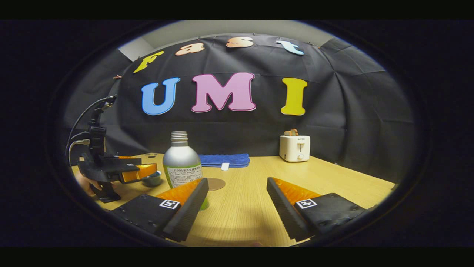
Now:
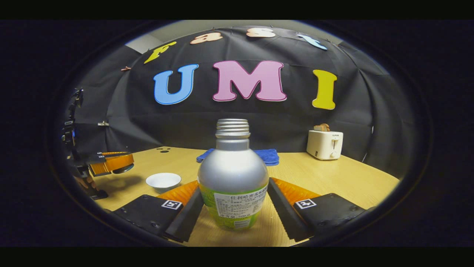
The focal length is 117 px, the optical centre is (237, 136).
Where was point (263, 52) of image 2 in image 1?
[237, 63]
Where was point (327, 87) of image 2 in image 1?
[297, 94]
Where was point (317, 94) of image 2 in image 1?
[286, 101]
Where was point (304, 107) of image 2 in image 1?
[274, 114]
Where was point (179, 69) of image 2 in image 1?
[163, 82]
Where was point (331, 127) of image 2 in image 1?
[300, 131]
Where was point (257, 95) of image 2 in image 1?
[230, 106]
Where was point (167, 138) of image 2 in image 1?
[153, 145]
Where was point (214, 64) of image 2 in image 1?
[193, 78]
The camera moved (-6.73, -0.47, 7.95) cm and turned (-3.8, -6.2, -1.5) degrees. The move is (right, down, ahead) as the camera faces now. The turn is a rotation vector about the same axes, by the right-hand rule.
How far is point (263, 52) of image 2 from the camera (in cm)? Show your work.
Match in image 1: (237, 63)
Lens distortion: too large to triangulate
Depth by eye ≈ 46.5 cm
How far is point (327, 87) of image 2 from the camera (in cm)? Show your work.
Match in image 1: (297, 94)
Lens distortion: too large to triangulate
Depth by eye ≈ 44.9 cm
